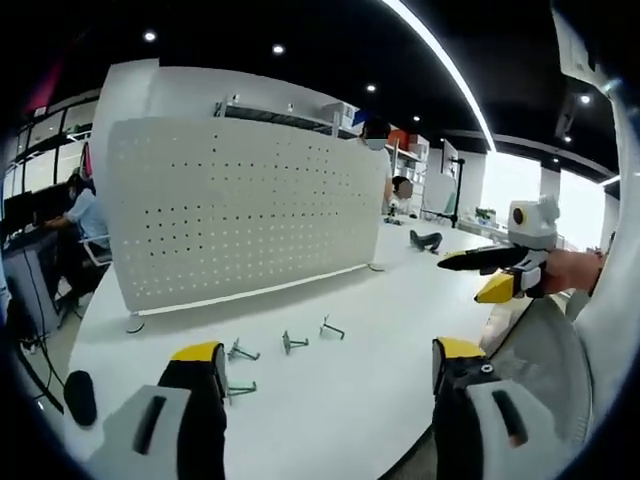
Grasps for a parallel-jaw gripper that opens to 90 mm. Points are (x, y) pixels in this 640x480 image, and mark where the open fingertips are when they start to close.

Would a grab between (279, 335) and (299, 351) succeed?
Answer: Yes

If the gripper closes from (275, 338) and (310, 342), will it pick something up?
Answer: Yes

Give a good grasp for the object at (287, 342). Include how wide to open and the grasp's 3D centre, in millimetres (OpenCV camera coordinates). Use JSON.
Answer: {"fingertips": [[277, 332], [300, 356]], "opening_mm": 69, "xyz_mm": [-60, 162, 317]}

